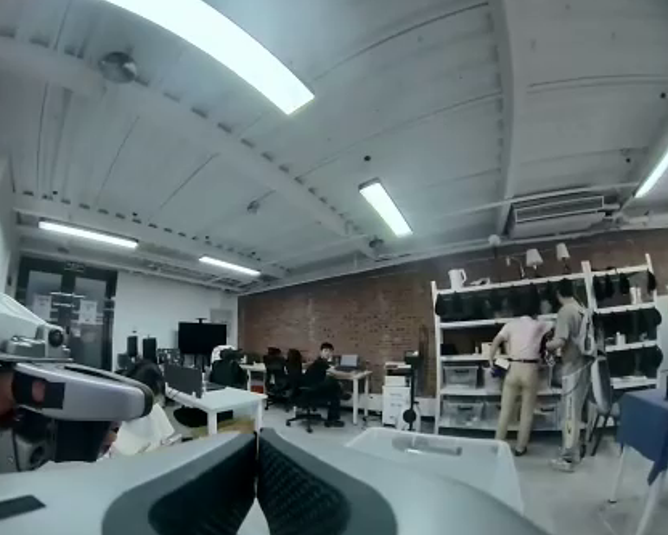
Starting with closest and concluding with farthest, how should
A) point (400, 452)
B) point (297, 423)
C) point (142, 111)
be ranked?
point (400, 452) < point (142, 111) < point (297, 423)

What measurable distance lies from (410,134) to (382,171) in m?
0.526

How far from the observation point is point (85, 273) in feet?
9.781

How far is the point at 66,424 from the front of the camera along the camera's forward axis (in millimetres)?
83

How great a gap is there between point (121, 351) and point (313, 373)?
12.073 feet

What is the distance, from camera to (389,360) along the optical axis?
12.684ft

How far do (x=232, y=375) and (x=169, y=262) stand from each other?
260.4cm

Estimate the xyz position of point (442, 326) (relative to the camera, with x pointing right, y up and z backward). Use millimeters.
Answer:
(1453, -732, -3161)

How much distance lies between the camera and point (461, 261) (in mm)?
3808

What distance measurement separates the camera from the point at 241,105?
155.7 centimetres

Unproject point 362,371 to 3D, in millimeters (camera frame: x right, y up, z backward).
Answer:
(515, -1670, -3784)

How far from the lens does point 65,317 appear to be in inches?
97.98

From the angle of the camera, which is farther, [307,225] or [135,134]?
[307,225]

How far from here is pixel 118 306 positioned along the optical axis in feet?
11.002

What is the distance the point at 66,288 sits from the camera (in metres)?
2.626

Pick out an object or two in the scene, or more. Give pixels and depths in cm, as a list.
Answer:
- container (440, 457): 60.5 cm

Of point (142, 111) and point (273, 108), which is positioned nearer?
point (142, 111)

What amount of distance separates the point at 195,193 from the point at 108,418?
283.3 cm
